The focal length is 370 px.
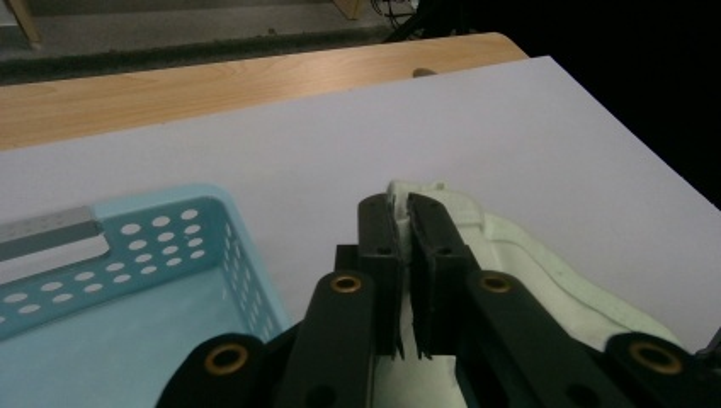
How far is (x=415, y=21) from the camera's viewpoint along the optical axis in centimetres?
141.5

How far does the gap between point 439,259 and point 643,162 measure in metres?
0.580

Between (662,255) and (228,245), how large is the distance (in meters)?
0.460

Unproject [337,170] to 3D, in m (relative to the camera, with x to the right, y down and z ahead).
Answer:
(-0.022, -0.032, 0.352)

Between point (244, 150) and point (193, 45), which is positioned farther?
point (193, 45)

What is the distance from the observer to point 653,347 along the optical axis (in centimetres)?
5.9

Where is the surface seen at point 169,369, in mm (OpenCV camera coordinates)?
(-118, 102, 225)

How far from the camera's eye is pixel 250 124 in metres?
0.354

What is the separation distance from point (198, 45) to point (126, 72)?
26.2 centimetres

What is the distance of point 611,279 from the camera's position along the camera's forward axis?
370mm

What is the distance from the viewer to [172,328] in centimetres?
23.8

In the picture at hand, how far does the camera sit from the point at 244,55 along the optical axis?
4.341ft

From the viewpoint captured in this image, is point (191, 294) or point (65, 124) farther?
point (65, 124)

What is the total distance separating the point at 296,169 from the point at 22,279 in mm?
203

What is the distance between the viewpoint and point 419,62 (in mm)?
533

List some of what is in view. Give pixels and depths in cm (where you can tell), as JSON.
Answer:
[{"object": "cloth", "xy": [512, 255]}, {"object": "basket", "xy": [172, 247], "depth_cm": 22.8}]

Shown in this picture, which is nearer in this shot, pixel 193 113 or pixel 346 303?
pixel 346 303

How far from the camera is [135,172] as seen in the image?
293 millimetres
